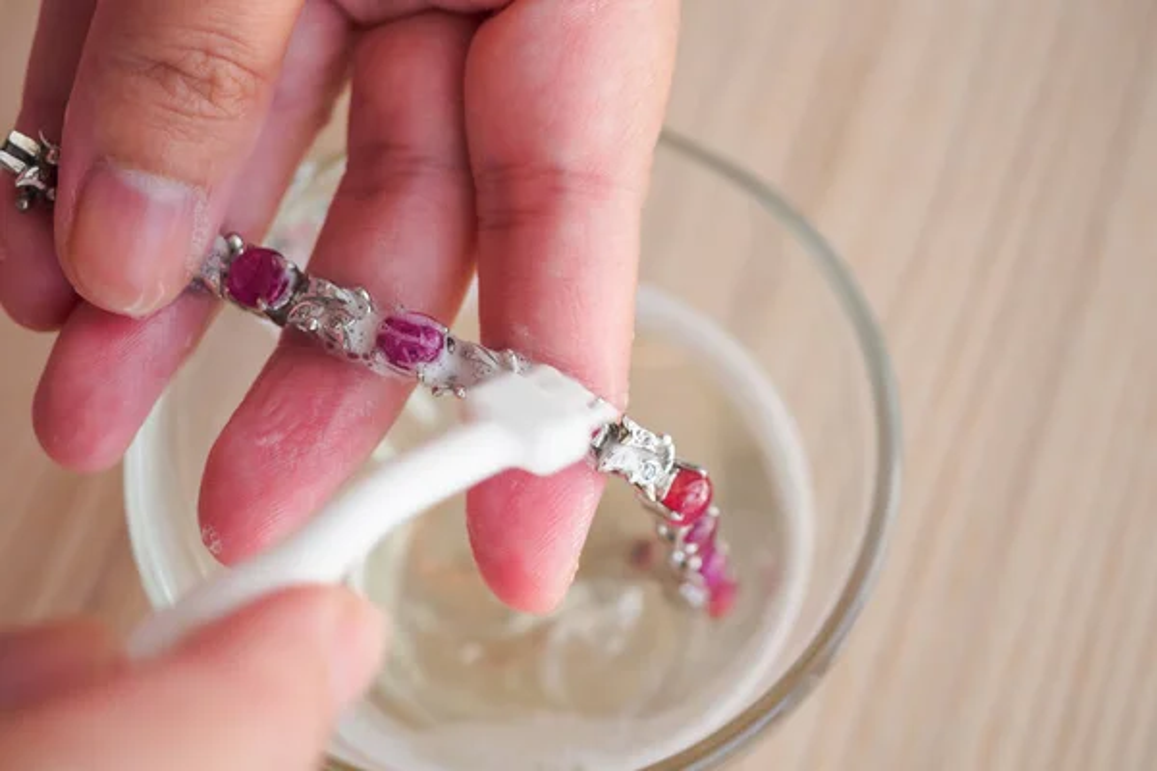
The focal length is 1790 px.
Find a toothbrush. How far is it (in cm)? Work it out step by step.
Location: (402, 492)
Edge pixels: (128, 650), (587, 392)
Size in the image = √((587 − 128)² + (650 − 392)²) = 527 px
True size ≈ 5.5 cm
Distance = focal length × true size ÷ size in the image = 1790 × 5.5 ÷ 527 = 18.7 cm
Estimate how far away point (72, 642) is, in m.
0.157
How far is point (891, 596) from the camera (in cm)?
25.7
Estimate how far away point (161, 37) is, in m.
0.207
